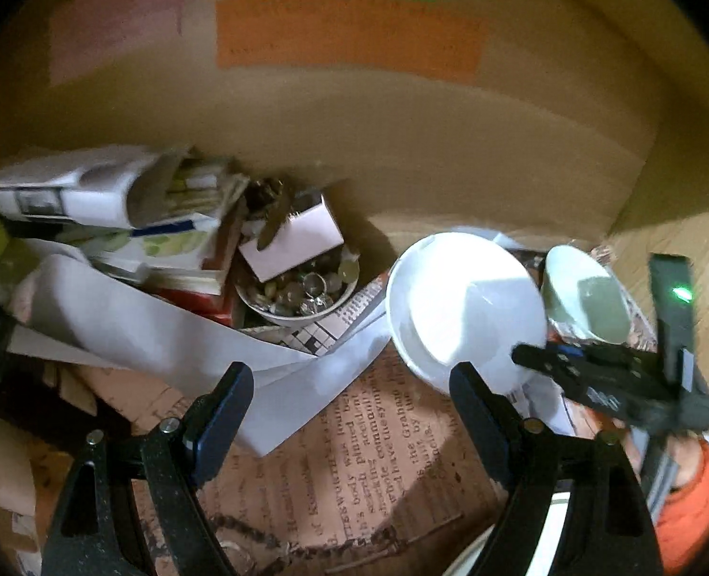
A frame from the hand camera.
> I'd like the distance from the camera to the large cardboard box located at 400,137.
8.8 in
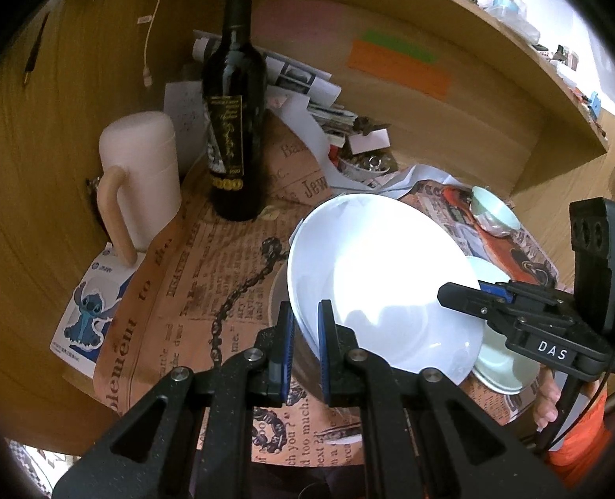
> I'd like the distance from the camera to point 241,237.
10.9 in
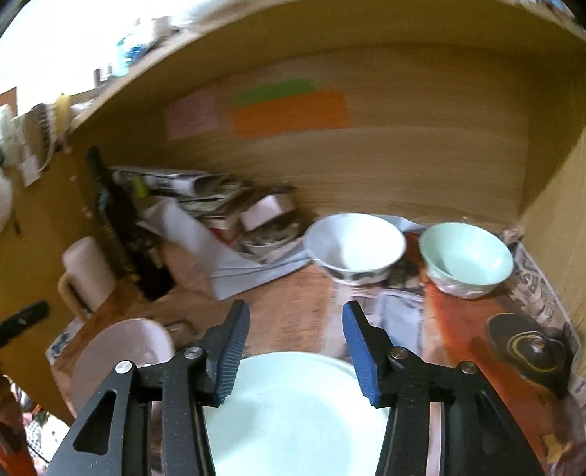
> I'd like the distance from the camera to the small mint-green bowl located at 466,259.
12.0 in
